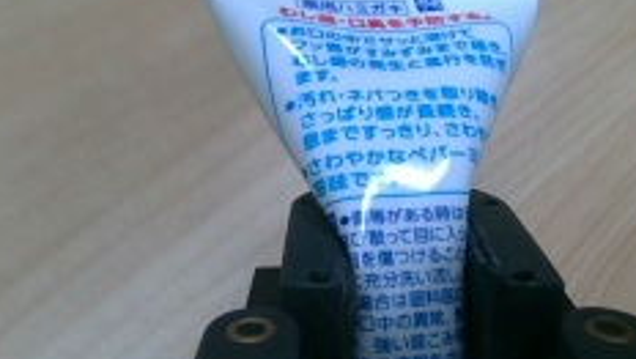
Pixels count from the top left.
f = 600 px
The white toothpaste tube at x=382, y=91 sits 94 mm from the camera.
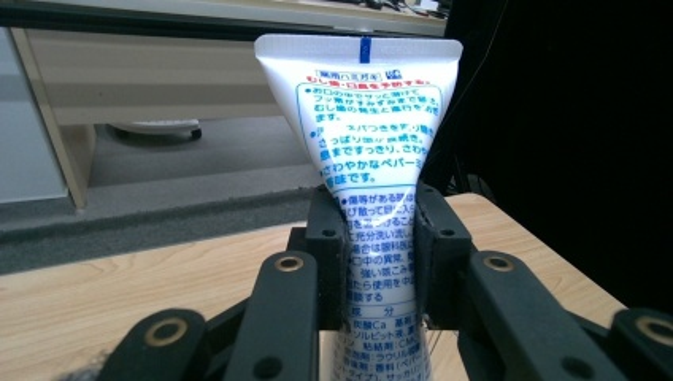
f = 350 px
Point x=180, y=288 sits 324 mm from the camera.
